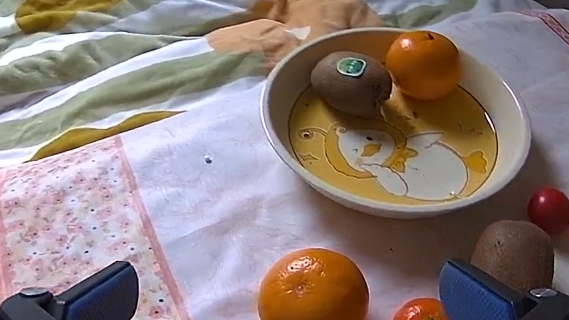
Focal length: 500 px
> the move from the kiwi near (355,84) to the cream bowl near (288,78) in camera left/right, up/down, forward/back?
Left 4.9 cm; up 0.9 cm; forward 3.0 cm
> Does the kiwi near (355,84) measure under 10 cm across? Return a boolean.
True
